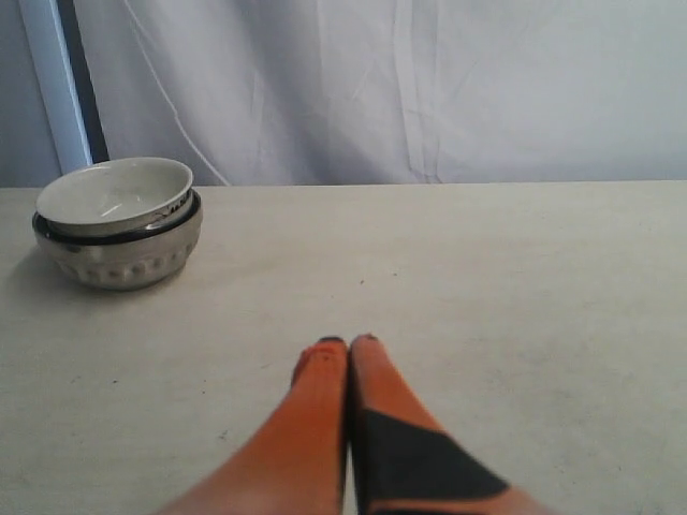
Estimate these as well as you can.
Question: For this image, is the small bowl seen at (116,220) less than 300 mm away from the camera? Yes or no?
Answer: No

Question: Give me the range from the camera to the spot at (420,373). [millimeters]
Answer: About 383 mm

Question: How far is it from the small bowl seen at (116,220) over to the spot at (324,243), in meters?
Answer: About 0.213 m

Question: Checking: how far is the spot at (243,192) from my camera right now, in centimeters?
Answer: About 67.0 cm

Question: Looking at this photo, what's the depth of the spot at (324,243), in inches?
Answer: About 21.9 in

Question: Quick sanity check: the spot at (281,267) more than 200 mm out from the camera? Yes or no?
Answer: Yes

